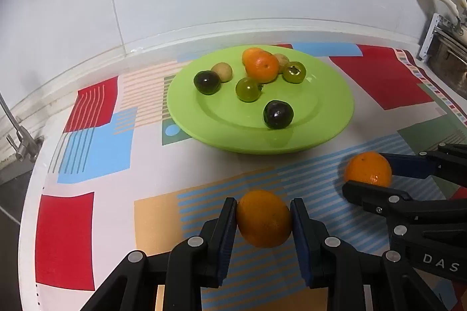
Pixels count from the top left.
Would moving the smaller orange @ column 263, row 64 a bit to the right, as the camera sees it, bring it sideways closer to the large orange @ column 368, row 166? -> yes
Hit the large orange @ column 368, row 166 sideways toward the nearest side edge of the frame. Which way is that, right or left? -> right
